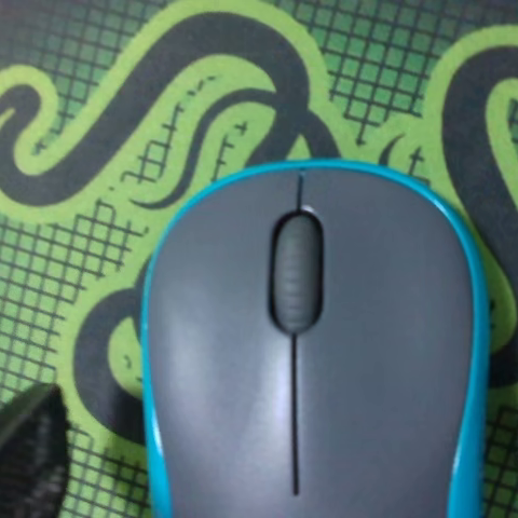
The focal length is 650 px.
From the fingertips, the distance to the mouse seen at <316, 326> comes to 28 mm.
